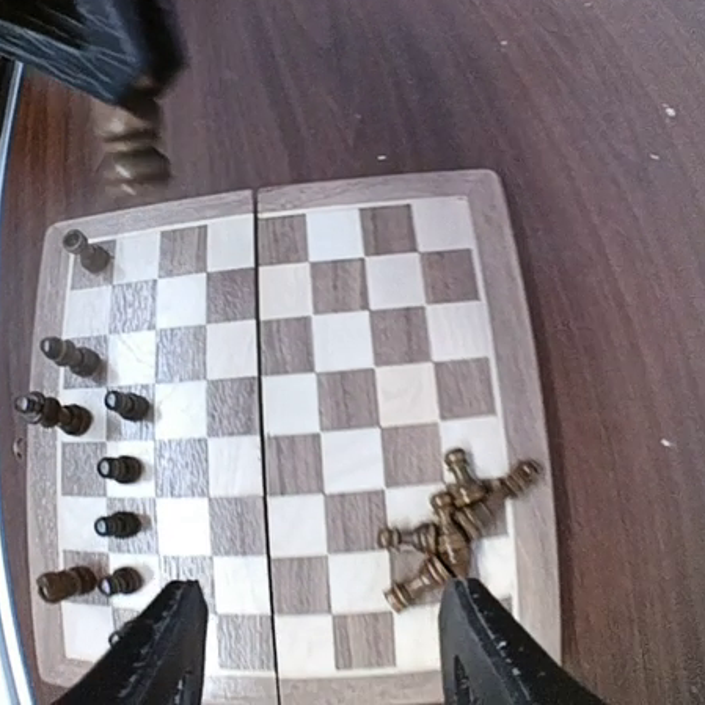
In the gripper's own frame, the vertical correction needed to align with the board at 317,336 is 30 millimeters down.
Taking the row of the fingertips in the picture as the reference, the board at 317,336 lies above it.
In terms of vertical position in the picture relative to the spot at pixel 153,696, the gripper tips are further up.
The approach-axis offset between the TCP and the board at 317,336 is 188 millimeters.
